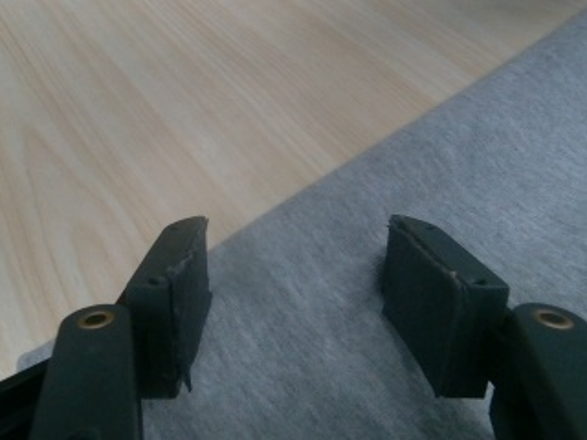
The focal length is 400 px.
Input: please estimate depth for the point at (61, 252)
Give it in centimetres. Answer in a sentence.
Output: The point at (61, 252) sits 11.8 centimetres from the camera.
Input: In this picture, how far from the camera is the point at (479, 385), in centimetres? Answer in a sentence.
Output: Along the camera's viewing axis, the point at (479, 385) is 7.5 centimetres out.
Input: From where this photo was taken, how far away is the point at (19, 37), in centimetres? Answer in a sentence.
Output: Measured from the camera, the point at (19, 37) is 16.8 centimetres away.
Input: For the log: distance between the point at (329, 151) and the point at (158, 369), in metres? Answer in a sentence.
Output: In the real scene, the point at (329, 151) and the point at (158, 369) are separated by 0.092 metres, point to point.
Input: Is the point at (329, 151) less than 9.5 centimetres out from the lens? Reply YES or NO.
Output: NO
